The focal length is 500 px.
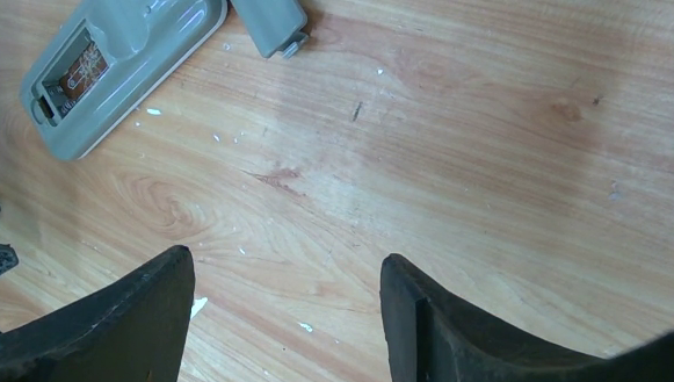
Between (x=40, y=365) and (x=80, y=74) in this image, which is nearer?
(x=40, y=365)

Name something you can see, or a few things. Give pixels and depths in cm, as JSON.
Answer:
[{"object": "remote", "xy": [125, 34], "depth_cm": 20.2}]

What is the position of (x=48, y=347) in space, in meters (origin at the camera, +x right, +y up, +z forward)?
(-0.044, -0.024, 0.071)

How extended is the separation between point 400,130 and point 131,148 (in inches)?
5.57

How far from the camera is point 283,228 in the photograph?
0.723 feet

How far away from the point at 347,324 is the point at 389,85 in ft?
0.344

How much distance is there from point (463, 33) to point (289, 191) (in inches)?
3.67

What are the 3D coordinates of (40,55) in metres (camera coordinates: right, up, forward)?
(-0.160, 0.073, 0.258)

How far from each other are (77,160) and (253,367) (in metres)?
0.149

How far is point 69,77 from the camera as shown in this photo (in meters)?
0.234

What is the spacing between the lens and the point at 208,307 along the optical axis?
0.832 feet

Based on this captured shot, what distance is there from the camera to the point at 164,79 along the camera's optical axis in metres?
0.227

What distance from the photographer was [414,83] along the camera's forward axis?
0.180 metres

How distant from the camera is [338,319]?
0.221 meters

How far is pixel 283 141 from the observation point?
0.685 feet

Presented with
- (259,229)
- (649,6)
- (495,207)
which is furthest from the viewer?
(259,229)

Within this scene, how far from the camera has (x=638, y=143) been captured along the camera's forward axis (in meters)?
0.157

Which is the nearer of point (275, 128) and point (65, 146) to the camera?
point (275, 128)
